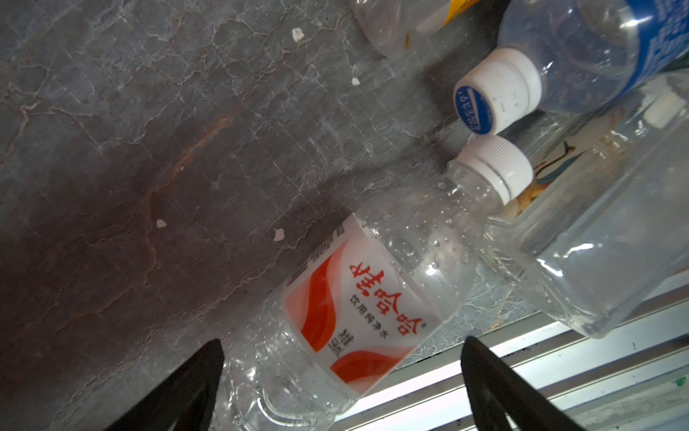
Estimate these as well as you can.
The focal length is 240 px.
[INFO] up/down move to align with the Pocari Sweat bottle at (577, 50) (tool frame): 99 millimetres up
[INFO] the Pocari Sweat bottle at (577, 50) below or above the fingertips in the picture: above
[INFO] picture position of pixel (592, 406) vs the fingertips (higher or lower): lower
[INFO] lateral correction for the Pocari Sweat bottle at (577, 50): right
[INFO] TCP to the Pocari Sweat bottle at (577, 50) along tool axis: 51 millimetres
